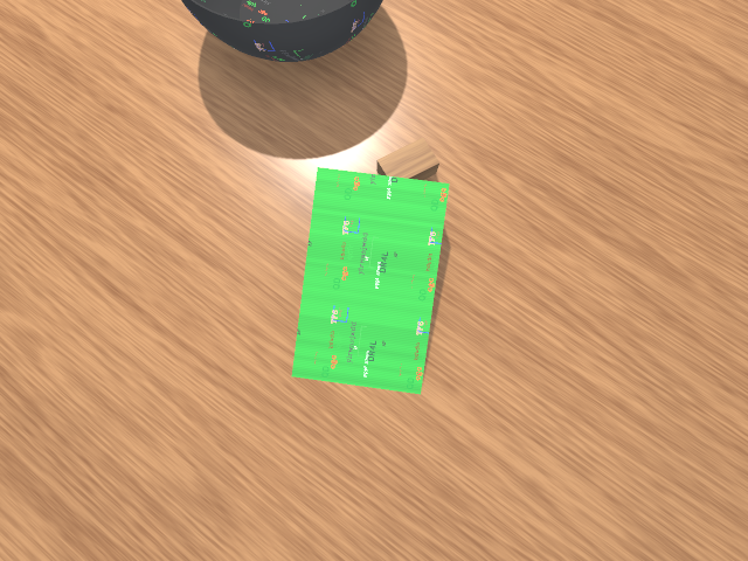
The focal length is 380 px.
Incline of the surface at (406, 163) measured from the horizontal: 0 degrees
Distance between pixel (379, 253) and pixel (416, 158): 3 in
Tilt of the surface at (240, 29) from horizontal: 87 degrees
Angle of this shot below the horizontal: 76 degrees
